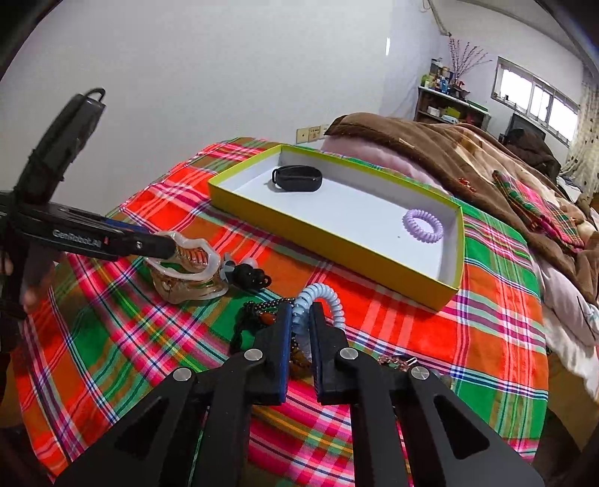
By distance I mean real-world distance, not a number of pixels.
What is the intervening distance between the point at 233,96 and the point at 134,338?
3.324ft

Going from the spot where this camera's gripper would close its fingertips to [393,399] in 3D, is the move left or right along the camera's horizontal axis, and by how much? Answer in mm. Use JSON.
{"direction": "right", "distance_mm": 33}

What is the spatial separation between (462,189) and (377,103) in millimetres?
1422

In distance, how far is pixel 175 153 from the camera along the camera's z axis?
808mm

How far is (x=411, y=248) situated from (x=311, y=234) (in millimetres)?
111

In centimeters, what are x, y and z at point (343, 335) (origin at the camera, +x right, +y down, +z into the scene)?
(2.0, 3.6, 9.4)

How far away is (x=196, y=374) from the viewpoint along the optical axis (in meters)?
0.070

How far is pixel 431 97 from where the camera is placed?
161.3 centimetres

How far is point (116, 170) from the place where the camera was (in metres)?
0.662

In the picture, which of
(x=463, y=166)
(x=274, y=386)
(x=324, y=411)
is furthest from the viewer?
(x=463, y=166)

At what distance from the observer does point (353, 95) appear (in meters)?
1.219

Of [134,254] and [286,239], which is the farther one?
[286,239]

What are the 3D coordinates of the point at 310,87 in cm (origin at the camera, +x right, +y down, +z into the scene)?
(6.6, -87.8, 101.3)

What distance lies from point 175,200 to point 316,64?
1168mm

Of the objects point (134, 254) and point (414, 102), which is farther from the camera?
point (414, 102)

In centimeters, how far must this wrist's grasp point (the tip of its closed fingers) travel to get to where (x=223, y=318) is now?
7.1

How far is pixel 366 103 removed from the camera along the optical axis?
1.330m

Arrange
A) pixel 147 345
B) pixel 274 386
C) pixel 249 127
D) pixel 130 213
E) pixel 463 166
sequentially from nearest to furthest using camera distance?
pixel 274 386 → pixel 147 345 → pixel 130 213 → pixel 463 166 → pixel 249 127

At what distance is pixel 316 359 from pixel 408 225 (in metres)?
0.211

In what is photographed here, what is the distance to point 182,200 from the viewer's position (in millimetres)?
270

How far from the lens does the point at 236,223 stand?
241 millimetres

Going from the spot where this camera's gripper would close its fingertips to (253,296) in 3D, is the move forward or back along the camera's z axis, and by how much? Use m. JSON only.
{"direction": "forward", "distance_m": 0.051}

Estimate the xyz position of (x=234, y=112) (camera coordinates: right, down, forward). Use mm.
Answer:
(-283, -619, 871)

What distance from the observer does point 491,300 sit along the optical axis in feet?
0.568

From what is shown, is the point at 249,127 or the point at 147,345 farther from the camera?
the point at 249,127

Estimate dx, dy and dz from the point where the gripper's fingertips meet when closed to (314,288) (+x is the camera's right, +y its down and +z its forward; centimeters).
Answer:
(0.9, -1.5, 0.7)

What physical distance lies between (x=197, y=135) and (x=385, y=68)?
1414 millimetres
